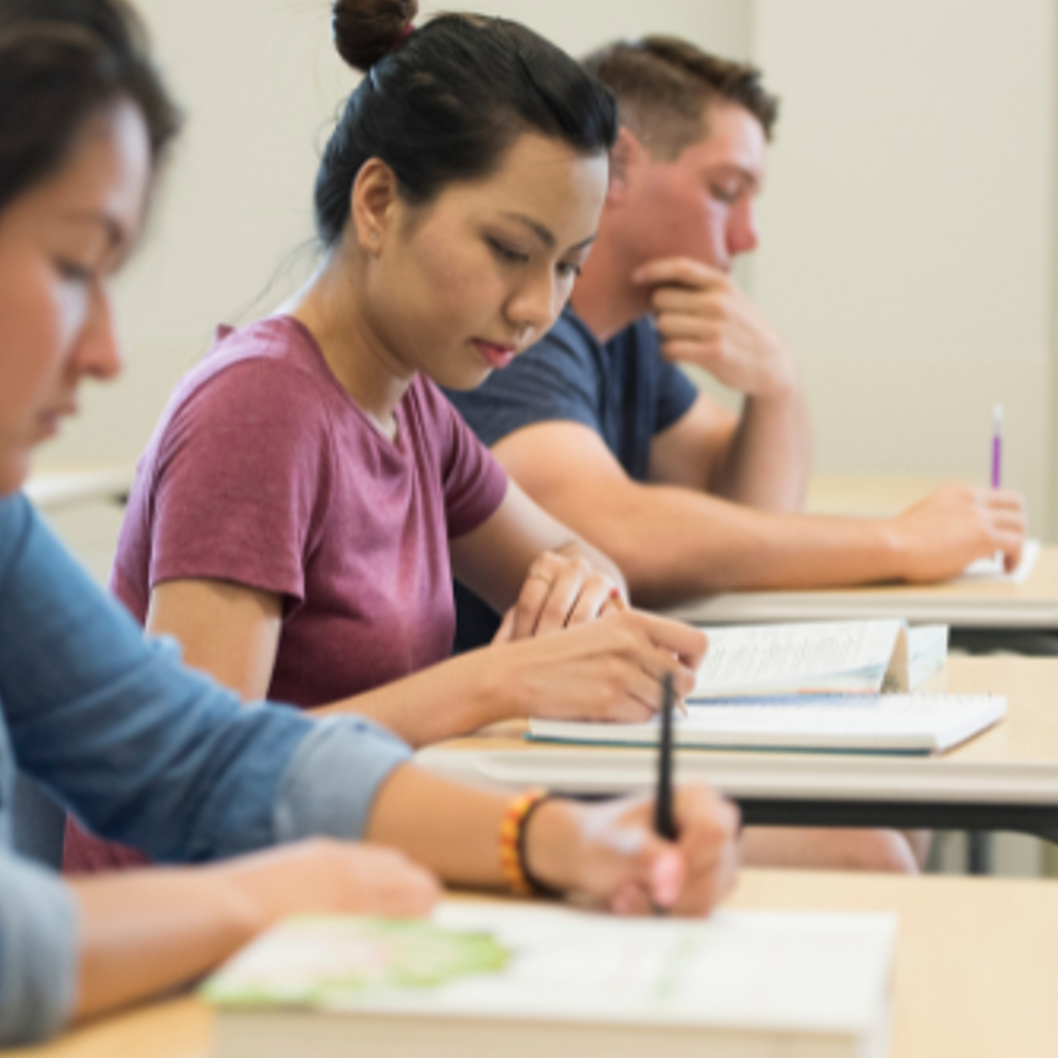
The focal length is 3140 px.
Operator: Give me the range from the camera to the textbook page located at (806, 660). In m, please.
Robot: 1.73
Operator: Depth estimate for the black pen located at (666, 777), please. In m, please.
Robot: 1.27
